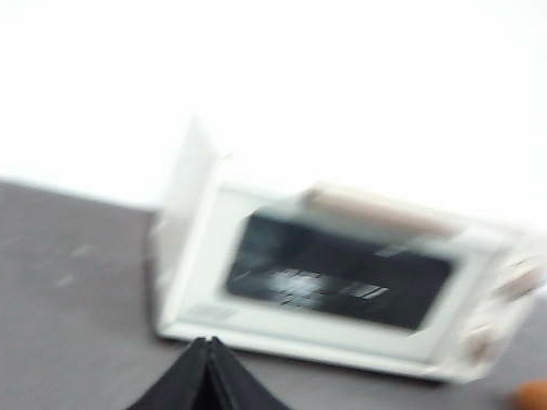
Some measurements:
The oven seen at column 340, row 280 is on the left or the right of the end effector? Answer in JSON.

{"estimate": "right"}

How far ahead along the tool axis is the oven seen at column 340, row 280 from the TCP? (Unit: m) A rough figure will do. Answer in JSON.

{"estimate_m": 0.32}

